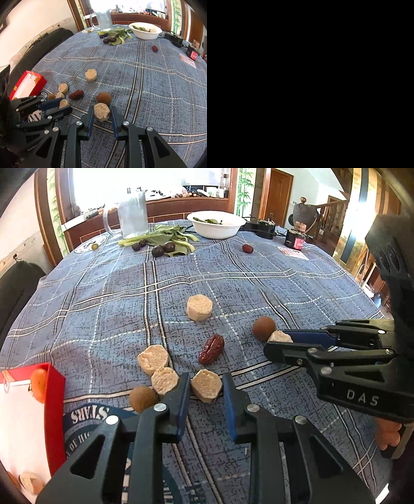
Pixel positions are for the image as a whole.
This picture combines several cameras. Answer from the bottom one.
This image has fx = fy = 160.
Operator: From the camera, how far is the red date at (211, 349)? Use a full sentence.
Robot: Looking through the camera, the red date at (211, 349) is about 0.135 m away.
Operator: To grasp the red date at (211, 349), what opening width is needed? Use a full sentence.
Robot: Side to side, the width of the red date at (211, 349) is about 0.016 m.
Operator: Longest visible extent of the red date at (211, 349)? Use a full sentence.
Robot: From one end to the other, the red date at (211, 349) is roughly 0.030 m.
